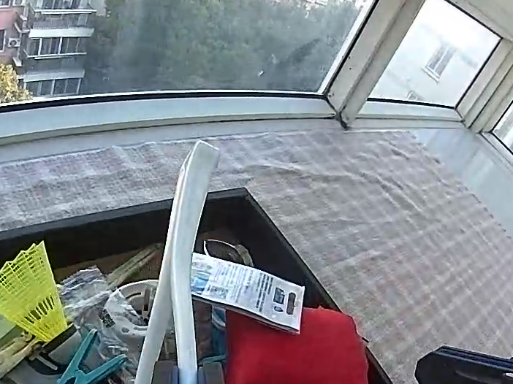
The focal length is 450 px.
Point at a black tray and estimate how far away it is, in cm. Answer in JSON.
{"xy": [66, 230], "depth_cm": 35.7}
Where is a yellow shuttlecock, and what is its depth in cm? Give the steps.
Position in the image: (25, 292)
Edges: (3, 263), (58, 336)
Apparent span = sqrt((58 - 3)^2 + (336 - 263)^2) = 91 px
Real span ≈ 6.0 cm
Distance from the camera = focal length * real span / apparent span = 450 * 6.0 / 91 = 29.7 cm
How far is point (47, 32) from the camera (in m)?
0.428
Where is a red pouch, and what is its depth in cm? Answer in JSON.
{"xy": [296, 361], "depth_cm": 31.5}
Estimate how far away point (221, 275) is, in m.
0.351
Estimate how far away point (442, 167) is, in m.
0.844
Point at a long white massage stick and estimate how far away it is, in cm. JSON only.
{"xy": [179, 259], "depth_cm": 13.9}
